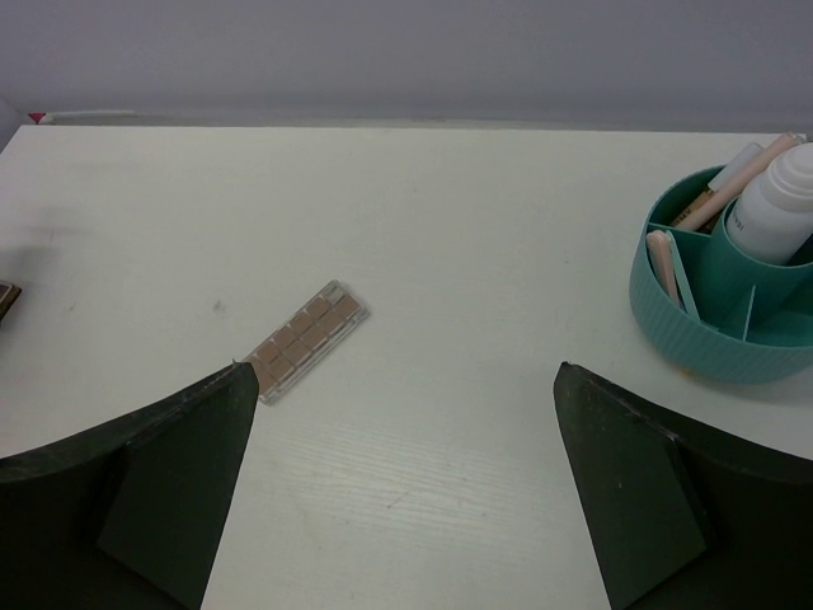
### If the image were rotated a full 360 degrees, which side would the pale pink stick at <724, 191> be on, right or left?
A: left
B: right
B: right

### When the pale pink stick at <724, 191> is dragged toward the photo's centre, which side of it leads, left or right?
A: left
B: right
A: left

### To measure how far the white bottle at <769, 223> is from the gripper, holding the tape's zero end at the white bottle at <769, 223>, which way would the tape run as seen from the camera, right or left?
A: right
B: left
B: left

